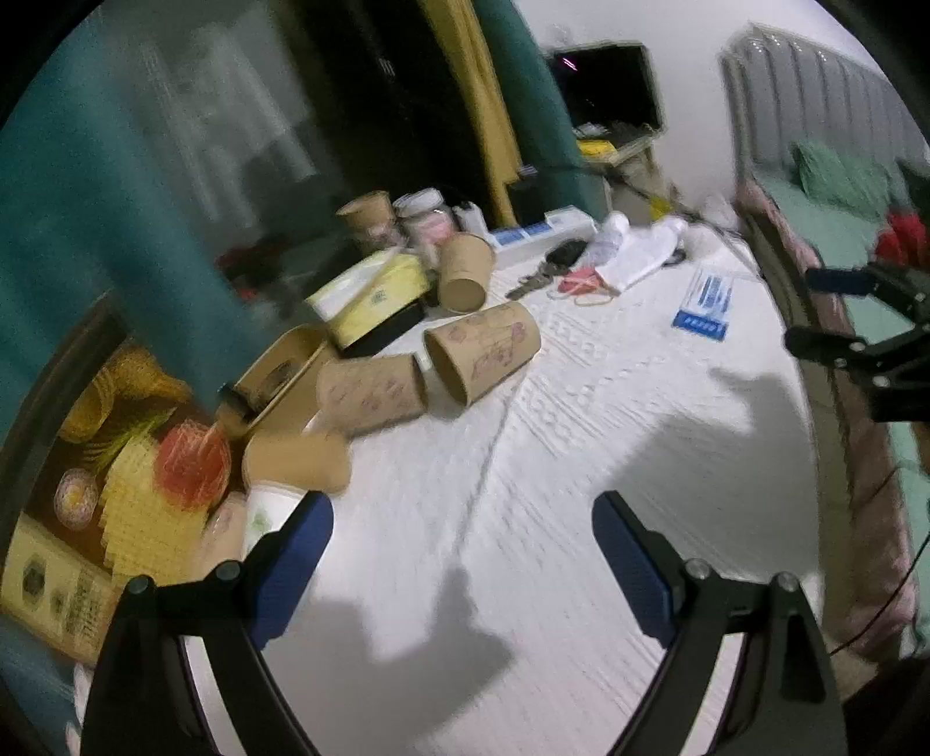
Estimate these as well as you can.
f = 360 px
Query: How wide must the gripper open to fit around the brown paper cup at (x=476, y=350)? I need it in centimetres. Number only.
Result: 6.2
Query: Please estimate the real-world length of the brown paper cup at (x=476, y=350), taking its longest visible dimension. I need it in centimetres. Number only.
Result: 10.0
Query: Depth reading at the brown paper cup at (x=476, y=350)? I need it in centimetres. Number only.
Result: 29.5
